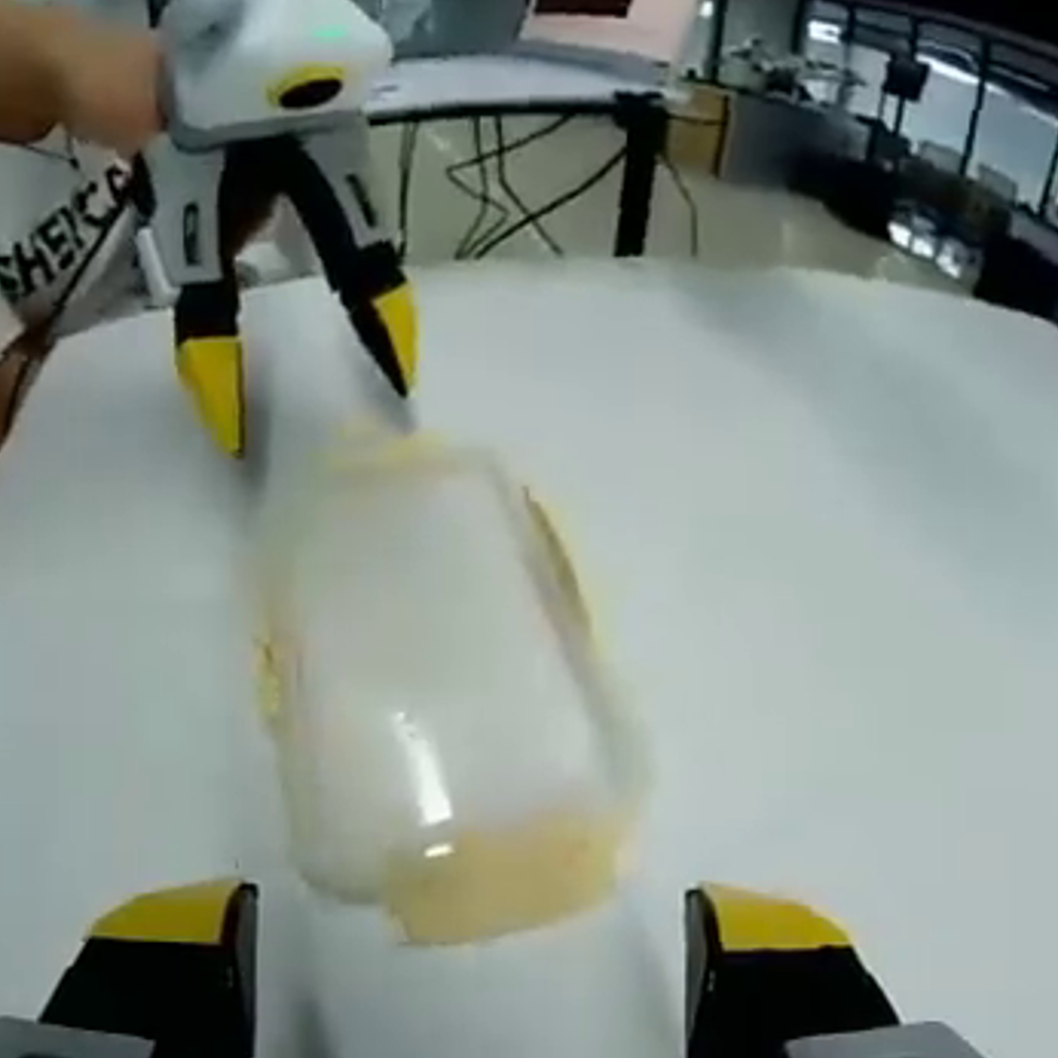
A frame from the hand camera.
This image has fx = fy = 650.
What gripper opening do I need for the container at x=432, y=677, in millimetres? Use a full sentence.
A grasp on the container at x=432, y=677 requires a jaw opening of about 118 millimetres.
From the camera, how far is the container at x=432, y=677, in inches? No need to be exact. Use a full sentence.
The camera is separated from the container at x=432, y=677 by 9 inches.
